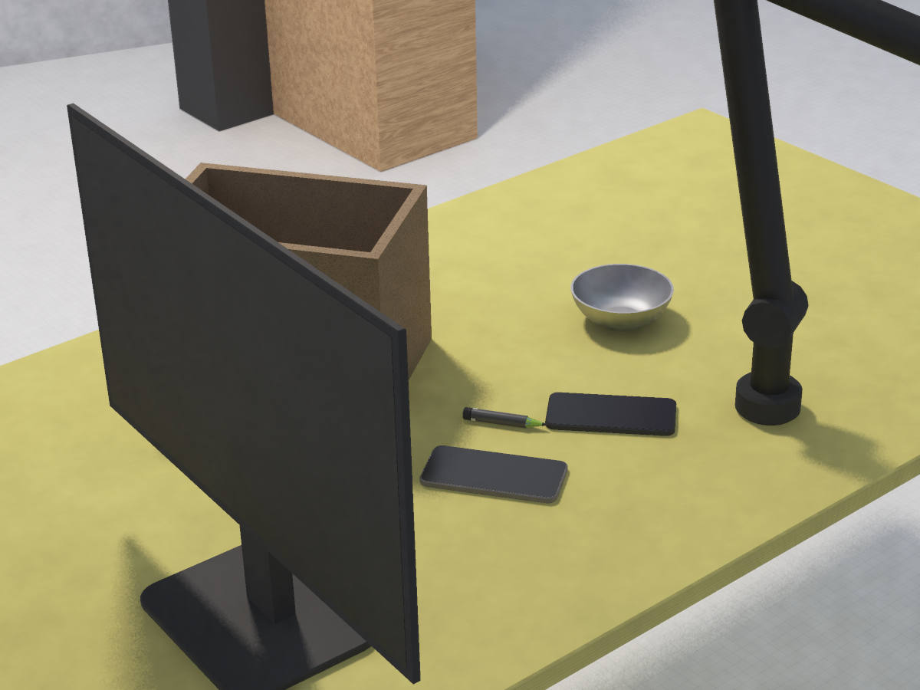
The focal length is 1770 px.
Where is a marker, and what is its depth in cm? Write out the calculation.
Position in the image: (500, 418)
Edges: (463, 412), (547, 425)
Apparent size = √((547 − 463)² + (425 − 412)²) = 85 px
Real size ≈ 10.2 cm
Distance = focal length × real size ÷ apparent size = 1770 × 10.2 ÷ 85 = 212.4 cm
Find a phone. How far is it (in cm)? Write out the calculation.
Position in the image: (611, 414)
Edges: (546, 410), (675, 417)
Apparent size = √((675 − 546)² + (417 − 410)²) = 129 px
Real size ≈ 15.4 cm
Distance = focal length × real size ÷ apparent size = 1770 × 15.4 ÷ 129 = 211.3 cm
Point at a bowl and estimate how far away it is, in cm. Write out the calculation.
Position in the image: (622, 295)
Edges: (573, 297), (671, 297)
Apparent size = 671 − 573 = 98 px
Real size ≈ 12.8 cm
Distance = focal length × real size ÷ apparent size = 1770 × 12.8 ÷ 98 = 231.2 cm
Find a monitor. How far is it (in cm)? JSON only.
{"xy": [255, 423], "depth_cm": 164.2}
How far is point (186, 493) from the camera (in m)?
2.007
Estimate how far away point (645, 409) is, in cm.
212.4
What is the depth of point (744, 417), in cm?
211.1
